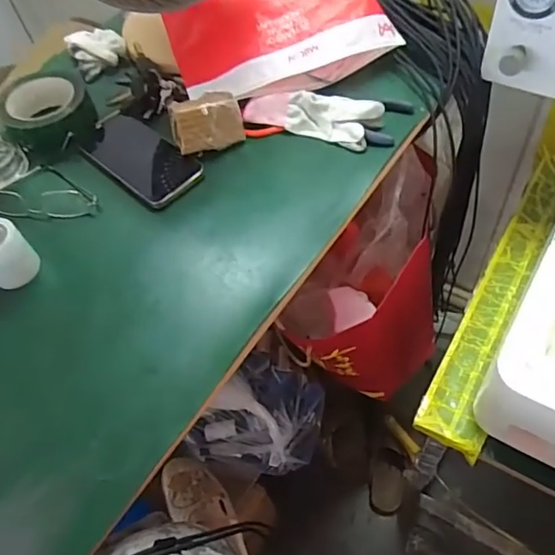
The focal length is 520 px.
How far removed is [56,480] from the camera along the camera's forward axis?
0.417 m

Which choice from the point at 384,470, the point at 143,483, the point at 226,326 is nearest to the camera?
the point at 143,483

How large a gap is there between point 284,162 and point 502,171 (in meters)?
0.569

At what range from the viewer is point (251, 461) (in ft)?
2.620

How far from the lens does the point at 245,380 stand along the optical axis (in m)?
0.766

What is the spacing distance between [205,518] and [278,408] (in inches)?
7.52

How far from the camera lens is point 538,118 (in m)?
0.908

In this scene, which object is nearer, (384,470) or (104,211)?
(104,211)

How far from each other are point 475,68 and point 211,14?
12.79 inches

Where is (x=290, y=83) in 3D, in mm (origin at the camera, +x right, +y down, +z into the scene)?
(18, -231, 648)

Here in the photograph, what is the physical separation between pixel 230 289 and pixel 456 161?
0.400 m

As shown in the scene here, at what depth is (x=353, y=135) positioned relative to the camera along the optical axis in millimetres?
590

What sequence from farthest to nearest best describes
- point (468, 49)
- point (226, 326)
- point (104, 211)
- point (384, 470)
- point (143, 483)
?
point (384, 470) > point (468, 49) > point (104, 211) > point (226, 326) > point (143, 483)

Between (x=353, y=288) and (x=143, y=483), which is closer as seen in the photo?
(x=143, y=483)

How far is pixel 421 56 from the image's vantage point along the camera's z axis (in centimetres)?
64.3

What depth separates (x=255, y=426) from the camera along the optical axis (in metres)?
0.769

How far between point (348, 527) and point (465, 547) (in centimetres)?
23.2

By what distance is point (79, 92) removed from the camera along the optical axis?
2.098ft

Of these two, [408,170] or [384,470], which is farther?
[384,470]

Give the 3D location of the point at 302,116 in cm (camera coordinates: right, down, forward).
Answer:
(3.0, -18.0, 60.8)

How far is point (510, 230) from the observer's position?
2.386 ft

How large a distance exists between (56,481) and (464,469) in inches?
34.48

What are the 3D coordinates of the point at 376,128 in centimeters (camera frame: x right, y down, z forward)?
(11.6, -17.1, 61.6)
